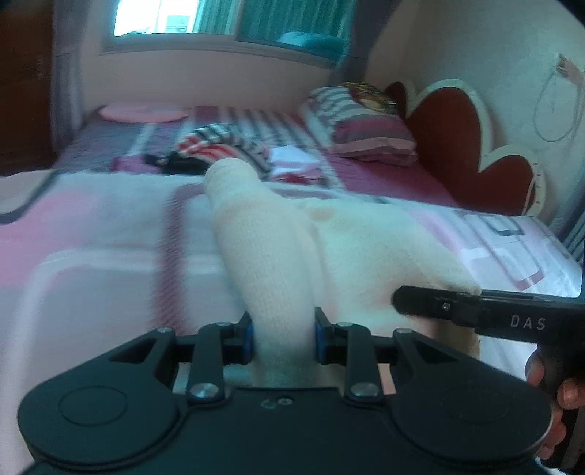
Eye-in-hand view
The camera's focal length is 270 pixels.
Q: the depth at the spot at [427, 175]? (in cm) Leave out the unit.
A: 140
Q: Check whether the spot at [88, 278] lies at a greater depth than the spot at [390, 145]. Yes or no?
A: no
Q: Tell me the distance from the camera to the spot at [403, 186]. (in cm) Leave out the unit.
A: 122
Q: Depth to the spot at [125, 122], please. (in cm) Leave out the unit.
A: 116
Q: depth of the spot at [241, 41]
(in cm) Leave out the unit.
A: 135
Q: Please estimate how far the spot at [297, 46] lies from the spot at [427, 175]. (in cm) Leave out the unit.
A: 123
